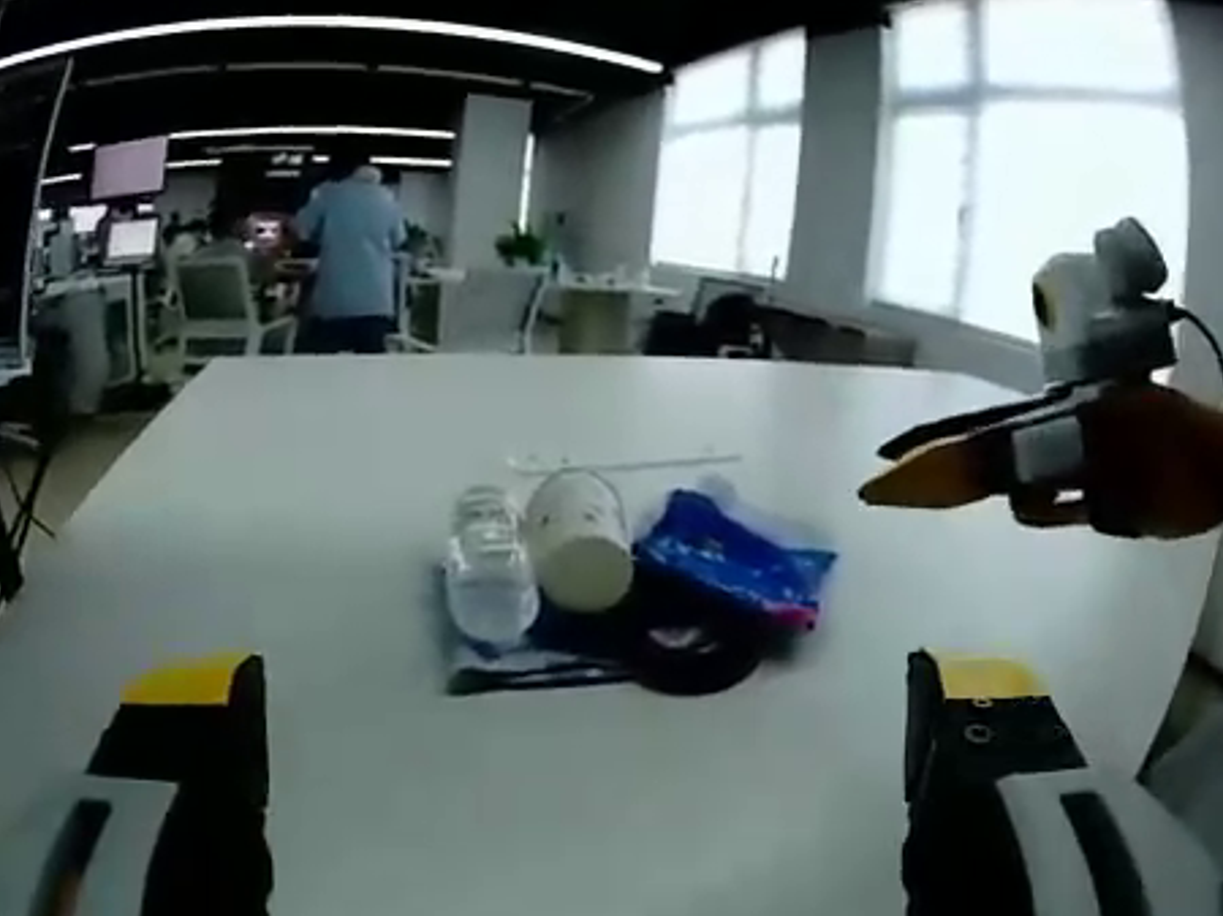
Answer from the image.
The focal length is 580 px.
How wide do my fingers need to spread to hold the white paper cup at (574, 517)? No need to be exact.
Answer:
Somewhere near 6 centimeters.
Say the depth of the white paper cup at (574, 517). No need to be exact.
Answer:
It's roughly 33 centimeters from the lens.
